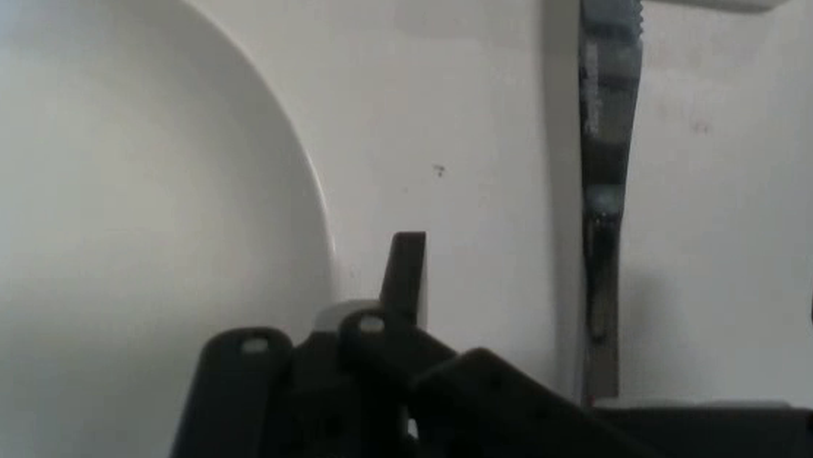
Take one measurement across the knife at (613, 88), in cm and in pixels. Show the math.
Actual size ≈ 1.5 cm
Opposite edges: (579, 88), (636, 88)
Apparent size = 636 - 579 = 57 px
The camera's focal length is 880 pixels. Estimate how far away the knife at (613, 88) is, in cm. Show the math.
Distance = focal length · actual size / apparent size = 880 · 1.5 / 57 = 23.2 cm
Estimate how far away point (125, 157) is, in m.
0.227
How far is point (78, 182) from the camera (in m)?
0.225
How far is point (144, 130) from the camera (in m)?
0.227
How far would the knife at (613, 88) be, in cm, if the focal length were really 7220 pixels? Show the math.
Distance = focal length · actual size / apparent size = 7220 · 1.5 / 57 = 190.0 cm
